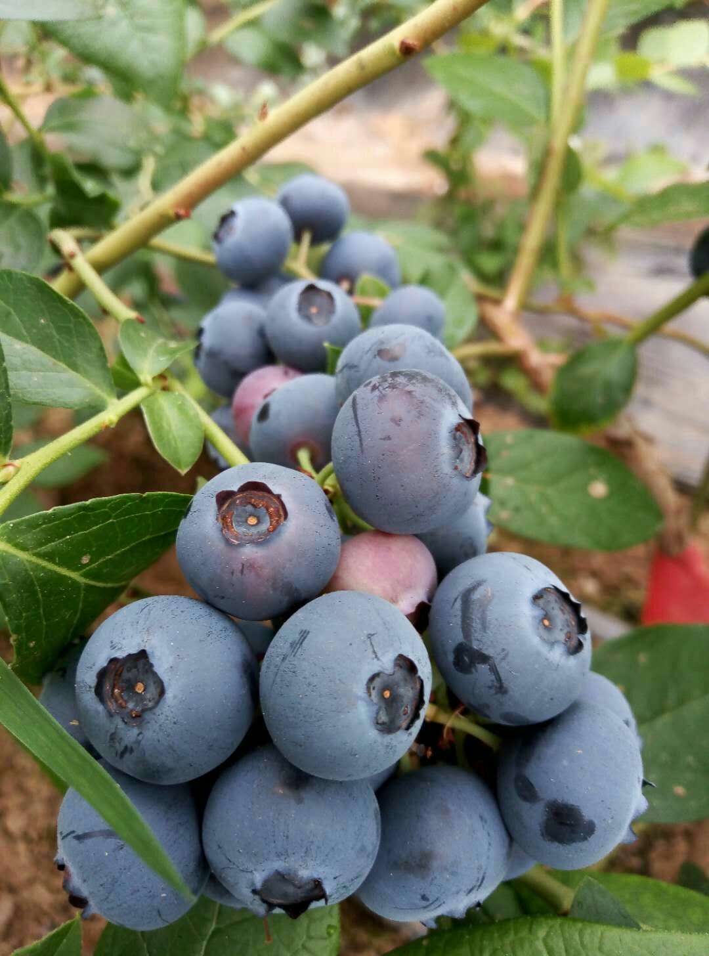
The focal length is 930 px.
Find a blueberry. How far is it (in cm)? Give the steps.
Pixel: (345, 687)
Endpoints: (327, 778), (362, 595)
Apparent size = sqrt((362 - 327)^2 + (778 - 595)^2) = 186 px
Real size: about 1.6 cm
Depth = focal length * real size / apparent size = 930 * 1.6 / 186 = 8.0 cm
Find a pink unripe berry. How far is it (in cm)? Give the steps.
Pixel: (388, 570)
Endpoints: (340, 555), (434, 586)
Apparent size = sqrt((434 - 340)^2 + (586 - 555)^2) = 99 px
Real size: about 1.0 cm
Depth = focal length * real size / apparent size = 930 * 1.0 / 99 = 9.4 cm
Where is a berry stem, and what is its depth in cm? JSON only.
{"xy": [463, 725], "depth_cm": 9.8}
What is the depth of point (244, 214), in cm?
13.6
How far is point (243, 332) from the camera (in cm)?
12.9
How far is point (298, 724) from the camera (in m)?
0.08
